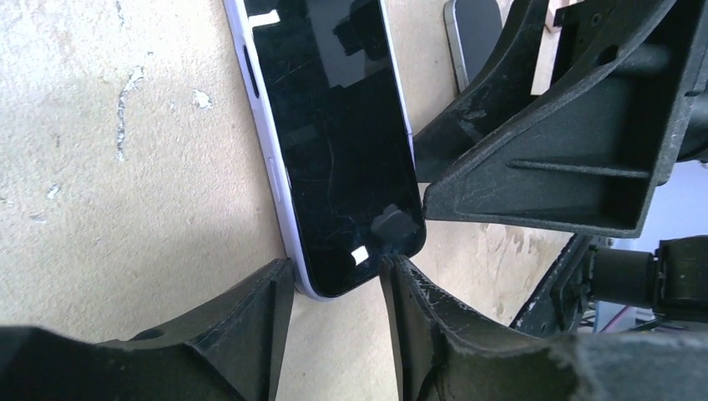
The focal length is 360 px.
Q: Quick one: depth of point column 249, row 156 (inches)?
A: around 5.5 in
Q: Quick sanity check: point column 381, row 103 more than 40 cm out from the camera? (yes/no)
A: no
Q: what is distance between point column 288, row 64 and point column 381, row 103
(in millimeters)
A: around 50 mm
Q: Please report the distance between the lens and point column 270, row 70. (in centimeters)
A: around 13.6 cm
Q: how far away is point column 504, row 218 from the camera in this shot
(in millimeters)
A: around 139 mm
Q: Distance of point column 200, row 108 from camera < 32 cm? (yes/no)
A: yes
